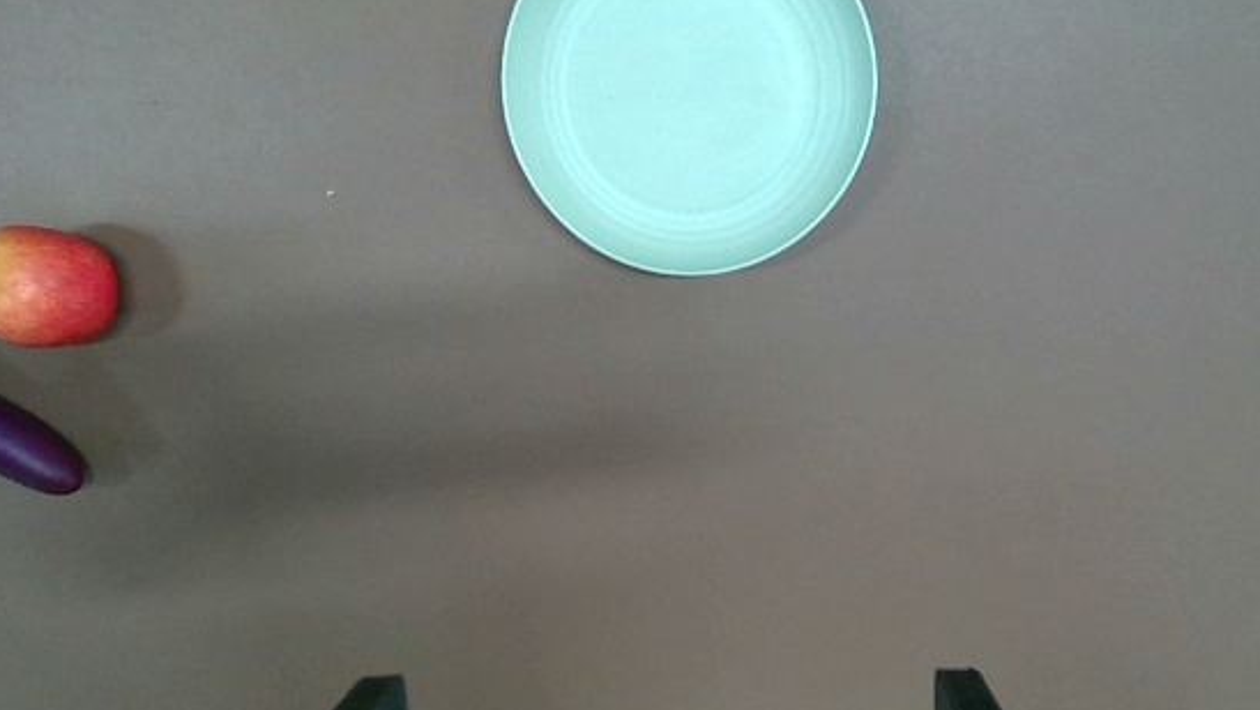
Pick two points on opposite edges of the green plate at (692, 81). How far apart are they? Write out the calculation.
Physical size ≈ 22.5 cm
Opposite edges: (503, 79), (876, 79)
Apparent size = 876 - 503 = 373 px
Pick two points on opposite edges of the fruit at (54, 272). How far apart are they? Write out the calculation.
Physical size ≈ 6.9 cm
Opposite edges: (54, 231), (54, 344)
Apparent size = 344 - 231 = 113 px
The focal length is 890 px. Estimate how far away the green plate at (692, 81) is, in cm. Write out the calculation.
Distance = focal length * physical size / apparent size = 890 * 22.5 / 373 = 53.7 cm
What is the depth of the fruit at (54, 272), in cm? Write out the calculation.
Distance = focal length * physical size / apparent size = 890 * 6.9 / 113 = 54.3 cm
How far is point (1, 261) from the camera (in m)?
0.515
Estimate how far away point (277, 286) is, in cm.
58.8
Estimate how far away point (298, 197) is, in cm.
57.4
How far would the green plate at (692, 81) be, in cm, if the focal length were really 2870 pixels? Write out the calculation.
Distance = focal length * physical size / apparent size = 2870 * 22.5 / 373 = 173.1 cm
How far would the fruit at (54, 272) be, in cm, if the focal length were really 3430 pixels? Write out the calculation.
Distance = focal length * physical size / apparent size = 3430 * 6.9 / 113 = 209.4 cm
